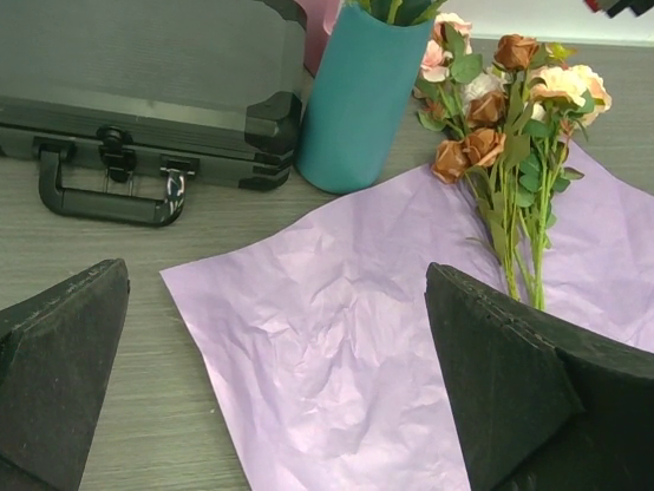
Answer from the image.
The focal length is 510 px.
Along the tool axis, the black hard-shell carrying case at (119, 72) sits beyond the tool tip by 316 mm.
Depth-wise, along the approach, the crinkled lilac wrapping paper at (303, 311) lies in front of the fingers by 148 mm.
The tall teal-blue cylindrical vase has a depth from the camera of 413 mm.
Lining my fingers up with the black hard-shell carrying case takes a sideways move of 147 mm to the left.
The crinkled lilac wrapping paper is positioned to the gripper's right.
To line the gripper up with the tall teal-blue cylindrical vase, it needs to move 74 mm to the right.
